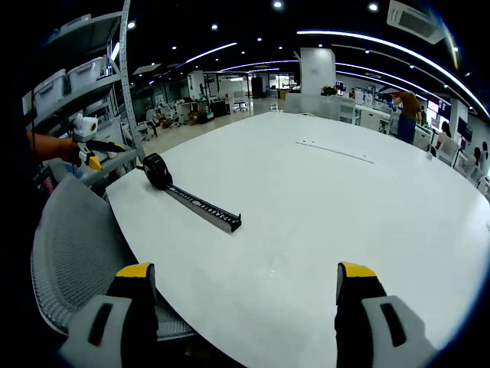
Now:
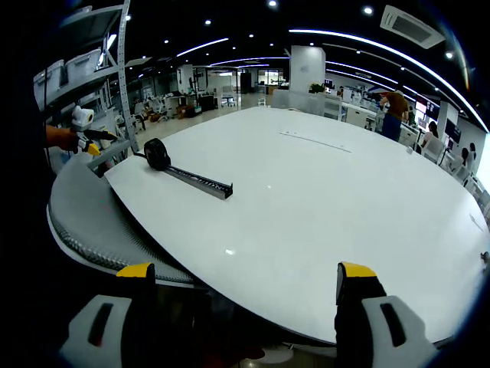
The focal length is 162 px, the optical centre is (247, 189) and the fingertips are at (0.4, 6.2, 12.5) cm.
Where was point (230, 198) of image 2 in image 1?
[237, 231]
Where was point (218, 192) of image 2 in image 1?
[223, 223]
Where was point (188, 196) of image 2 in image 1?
[190, 224]
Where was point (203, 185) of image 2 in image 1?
[206, 212]
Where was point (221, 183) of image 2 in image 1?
[227, 212]
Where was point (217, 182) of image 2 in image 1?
[222, 211]
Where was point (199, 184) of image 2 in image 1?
[202, 211]
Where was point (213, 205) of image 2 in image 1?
[218, 238]
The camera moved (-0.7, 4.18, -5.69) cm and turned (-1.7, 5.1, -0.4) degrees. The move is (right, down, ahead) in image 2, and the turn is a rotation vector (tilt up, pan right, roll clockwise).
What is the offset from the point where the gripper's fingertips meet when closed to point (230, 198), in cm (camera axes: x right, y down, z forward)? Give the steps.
Match in image 1: (237, 231)
Lens distortion: small
Without the rotation = (237, 231) rotated by (1.7, -5.1, 0.4) degrees = (222, 226)
Disparity in y = 226 - 198 = 28 px
Pixels from centre = 226 - 189 = 37 px
Depth = (focal length · move down - pixels from centre · move ahead) / disparity = (162 · 4.18 - 37 · (-5.69)) / 28 = (677.16 - (-210.53)) / 28 = 887.69 / 28 = 31.7 cm
Right of the camera ≈ -3.4 cm
Down from the camera ≈ 1.6 cm
From the fingertips = (right, down, depth) - fingertips = (-3.4, 1.6, 31.7) - (0.4, 6.2, 12.5) = (-3.8, -4.6, 19.2) cm
Between the fingers? no
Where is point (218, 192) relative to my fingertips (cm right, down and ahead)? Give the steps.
Match in image 1: (223, 223)
Lens distortion: small
Without the rotation = (223, 223) rotated by (1.7, -5.1, 0.4) degrees = (208, 218)
Disparity in y = 218 - 192 = 26 px
Pixels from centre = 218 - 189 = 29 px
Depth = (focal length · move down - pixels from centre · move ahead) / disparity = (162 · 4.18 - 29 · (-5.69)) / 26 = (677.16 - (-165.01)) / 26 = 842.17 / 26 = 32.4 cm
Right of the camera = (x - centre x) · depth / focal length = (218 - 247) · 32.4 / 162 = -5.8 cm
Down from the camera = (y - centre y) · depth / focal length = (192 - 189) · 32.4 / 162 = 0.6 cm
From the fingertips = (right, down, depth) - fingertips = (-5.8, 0.6, 32.4) - (0.4, 6.2, 12.5) = (-6.2, -5.6, 19.9) cm
Between the fingers? no
